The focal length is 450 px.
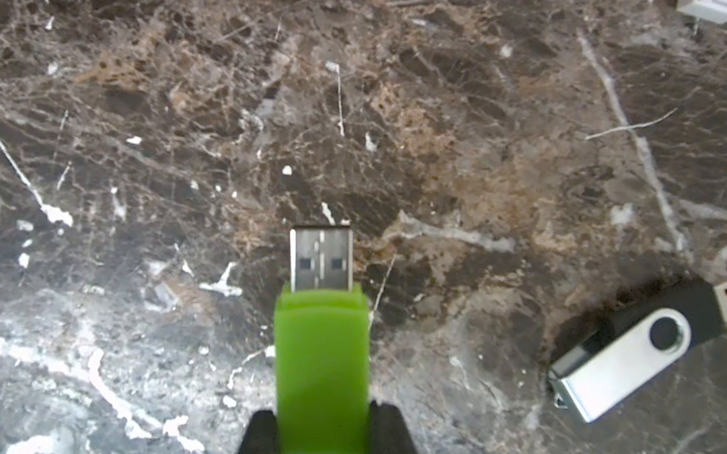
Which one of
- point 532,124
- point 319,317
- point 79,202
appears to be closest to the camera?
point 319,317

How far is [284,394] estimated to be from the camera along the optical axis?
0.090 meters

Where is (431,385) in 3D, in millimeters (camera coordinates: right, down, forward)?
(22, 50, 165)

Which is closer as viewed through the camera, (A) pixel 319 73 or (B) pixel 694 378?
(A) pixel 319 73

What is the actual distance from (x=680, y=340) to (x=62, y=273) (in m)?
0.206

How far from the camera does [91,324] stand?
0.146 m

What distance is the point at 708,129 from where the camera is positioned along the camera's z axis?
6.76 inches

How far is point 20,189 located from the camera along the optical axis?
0.138 metres

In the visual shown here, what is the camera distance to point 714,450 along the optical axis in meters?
0.183

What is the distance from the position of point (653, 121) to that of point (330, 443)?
15.3cm

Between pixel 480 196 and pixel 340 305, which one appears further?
pixel 480 196

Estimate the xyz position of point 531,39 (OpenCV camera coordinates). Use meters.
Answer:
(0.059, -0.062, 0.159)

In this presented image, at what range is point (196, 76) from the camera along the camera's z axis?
0.469ft

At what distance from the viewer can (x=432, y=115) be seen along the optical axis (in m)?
0.156

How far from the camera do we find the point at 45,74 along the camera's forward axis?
0.136 meters

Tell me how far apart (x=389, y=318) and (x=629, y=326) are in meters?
0.081

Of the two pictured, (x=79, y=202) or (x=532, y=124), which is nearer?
(x=79, y=202)

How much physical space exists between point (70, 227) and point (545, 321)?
0.540ft

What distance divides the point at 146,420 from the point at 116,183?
74 millimetres

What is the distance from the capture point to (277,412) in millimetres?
92

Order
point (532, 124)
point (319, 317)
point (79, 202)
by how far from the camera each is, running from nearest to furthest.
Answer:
point (319, 317) < point (79, 202) < point (532, 124)

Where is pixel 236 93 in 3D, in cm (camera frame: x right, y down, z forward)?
(-4.3, -4.2, 14.5)

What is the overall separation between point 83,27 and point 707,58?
219mm
